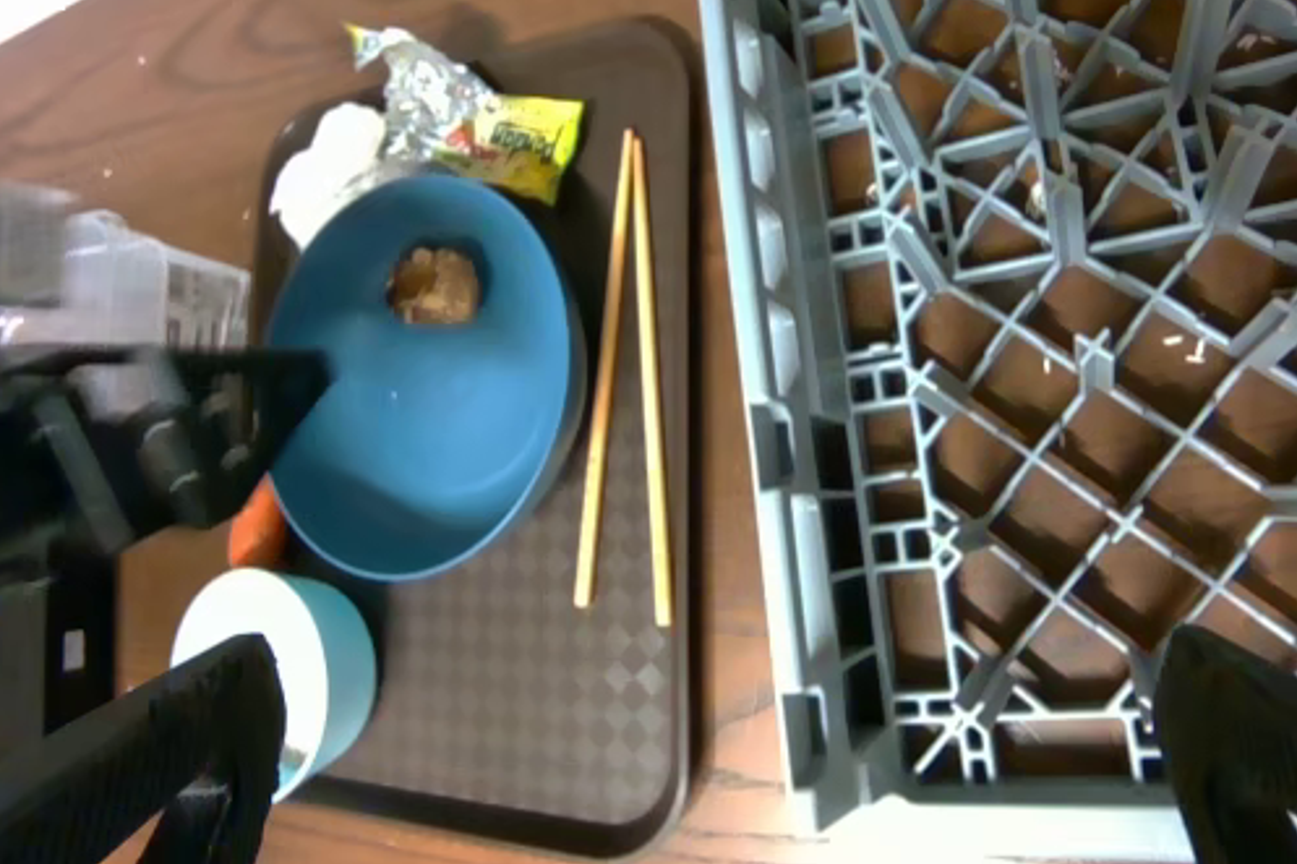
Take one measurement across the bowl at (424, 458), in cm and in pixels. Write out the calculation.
Physical span ≈ 19.8 cm
Opposite edges: (420, 176), (434, 570)
Span in the image = √((434 - 420)² + (570 - 176)²) = 394 px
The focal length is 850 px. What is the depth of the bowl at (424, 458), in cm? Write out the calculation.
Depth = focal length × physical span / span in the image = 850 × 19.8 / 394 = 42.7 cm
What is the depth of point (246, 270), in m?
0.544
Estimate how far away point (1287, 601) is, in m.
0.298
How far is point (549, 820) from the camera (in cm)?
40.6
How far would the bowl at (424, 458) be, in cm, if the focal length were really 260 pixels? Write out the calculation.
Depth = focal length × physical span / span in the image = 260 × 19.8 / 394 = 13.1 cm
